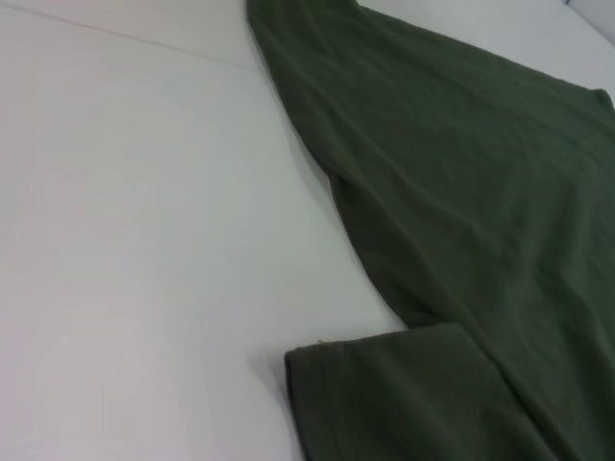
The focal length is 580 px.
<question>Figure out whether the surface at (481, 128) or the surface at (251, 120) is nearer the camera.</question>
<answer>Comparing how far the surface at (251, 120) and the surface at (481, 128) are from the camera, the nearer is the surface at (251, 120).</answer>
<question>The surface at (269, 444) vs the surface at (83, 36), which is nearer the lens?</question>
<answer>Of the surface at (83, 36) and the surface at (269, 444), the one nearer the lens is the surface at (269, 444).</answer>
<question>Let me know the depth of the surface at (226, 258). Measure in millimetres.</question>
<answer>The depth of the surface at (226, 258) is 264 millimeters.</answer>
